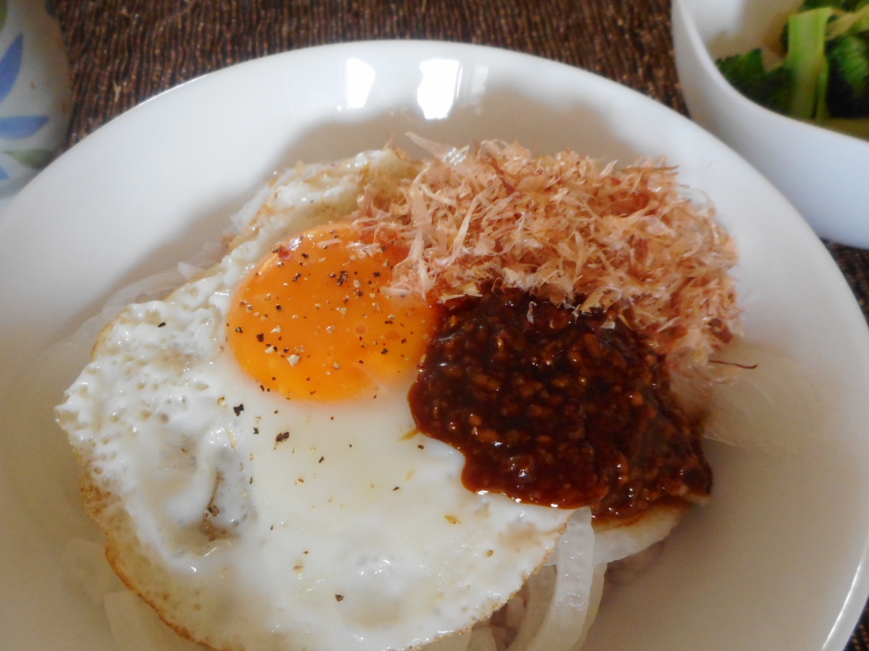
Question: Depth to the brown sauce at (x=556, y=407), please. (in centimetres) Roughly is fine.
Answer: 14 cm

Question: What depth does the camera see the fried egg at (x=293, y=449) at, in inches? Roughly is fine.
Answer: 6 in

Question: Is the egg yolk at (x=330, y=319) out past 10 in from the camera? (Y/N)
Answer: N

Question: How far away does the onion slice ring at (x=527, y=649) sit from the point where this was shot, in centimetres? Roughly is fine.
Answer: 15 cm

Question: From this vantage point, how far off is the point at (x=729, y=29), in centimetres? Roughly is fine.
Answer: 21 cm

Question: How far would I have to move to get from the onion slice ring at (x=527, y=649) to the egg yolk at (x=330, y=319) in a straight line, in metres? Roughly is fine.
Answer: 0.08 m

